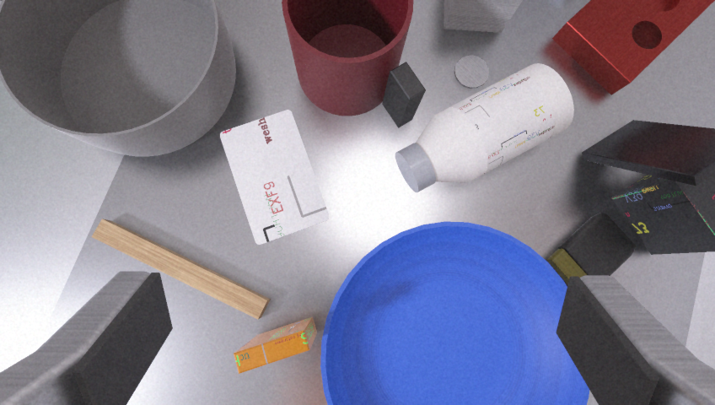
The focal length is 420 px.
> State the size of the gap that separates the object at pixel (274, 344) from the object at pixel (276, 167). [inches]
2 in
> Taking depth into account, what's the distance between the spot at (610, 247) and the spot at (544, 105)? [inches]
4 in
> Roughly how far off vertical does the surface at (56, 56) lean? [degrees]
7 degrees
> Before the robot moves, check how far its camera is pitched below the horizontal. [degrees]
81 degrees
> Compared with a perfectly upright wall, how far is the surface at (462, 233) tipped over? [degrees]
37 degrees
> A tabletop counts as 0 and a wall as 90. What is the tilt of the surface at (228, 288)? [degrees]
0 degrees
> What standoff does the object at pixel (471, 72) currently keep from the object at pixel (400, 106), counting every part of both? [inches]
2 in
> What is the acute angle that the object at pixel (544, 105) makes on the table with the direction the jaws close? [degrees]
29 degrees
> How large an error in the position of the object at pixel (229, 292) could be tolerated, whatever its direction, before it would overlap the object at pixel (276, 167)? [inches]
1 in
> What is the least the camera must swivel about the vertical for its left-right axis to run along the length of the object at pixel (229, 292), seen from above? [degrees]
26 degrees
